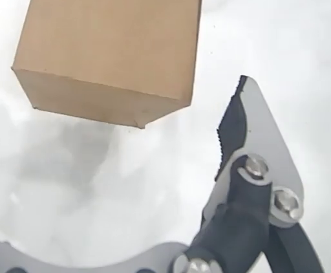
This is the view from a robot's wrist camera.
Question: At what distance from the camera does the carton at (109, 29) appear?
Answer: It's roughly 0.134 metres from the lens.

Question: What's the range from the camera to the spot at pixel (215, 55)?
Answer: I'd estimate 0.245 metres.

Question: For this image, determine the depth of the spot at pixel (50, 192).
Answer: The spot at pixel (50, 192) sits about 0.195 metres away.

